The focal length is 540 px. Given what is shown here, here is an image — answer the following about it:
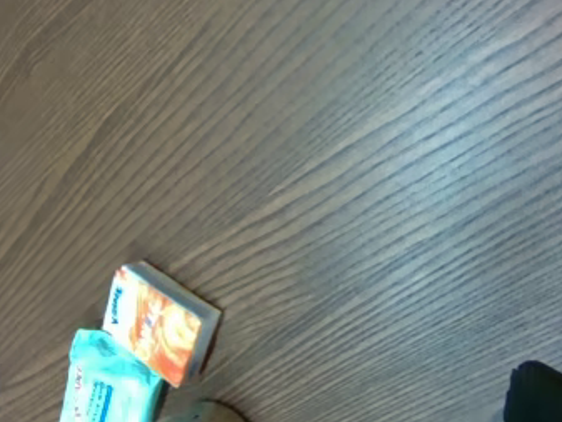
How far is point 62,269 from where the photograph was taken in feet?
1.406

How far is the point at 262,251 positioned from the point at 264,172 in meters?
0.050

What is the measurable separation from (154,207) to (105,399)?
0.142 metres

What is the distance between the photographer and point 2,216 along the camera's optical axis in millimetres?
456

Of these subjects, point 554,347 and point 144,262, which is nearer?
point 554,347

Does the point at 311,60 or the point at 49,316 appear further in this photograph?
the point at 49,316

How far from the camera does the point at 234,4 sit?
1.126 feet

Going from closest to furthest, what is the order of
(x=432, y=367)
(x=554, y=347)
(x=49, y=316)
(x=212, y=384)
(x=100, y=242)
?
(x=554, y=347)
(x=432, y=367)
(x=212, y=384)
(x=100, y=242)
(x=49, y=316)

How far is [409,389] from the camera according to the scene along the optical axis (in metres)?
0.313

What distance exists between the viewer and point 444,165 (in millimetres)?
295

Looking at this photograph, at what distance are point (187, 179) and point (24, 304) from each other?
0.203 meters

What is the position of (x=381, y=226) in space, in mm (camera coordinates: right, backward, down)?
(56, -313, 8)

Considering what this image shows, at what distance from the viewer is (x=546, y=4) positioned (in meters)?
0.268

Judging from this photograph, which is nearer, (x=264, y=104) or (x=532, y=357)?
(x=532, y=357)

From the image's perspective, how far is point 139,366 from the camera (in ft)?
1.240

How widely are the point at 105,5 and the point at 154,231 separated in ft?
0.564

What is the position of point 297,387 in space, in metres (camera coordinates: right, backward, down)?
(0.010, -0.343, 0.110)

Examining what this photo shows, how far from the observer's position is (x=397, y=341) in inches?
12.33

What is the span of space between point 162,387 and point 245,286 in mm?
107

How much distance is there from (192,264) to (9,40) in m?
0.257

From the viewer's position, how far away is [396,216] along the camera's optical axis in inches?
12.14

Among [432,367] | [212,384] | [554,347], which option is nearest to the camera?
[554,347]

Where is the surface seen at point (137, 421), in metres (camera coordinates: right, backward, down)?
(-0.101, -0.380, 0.147)
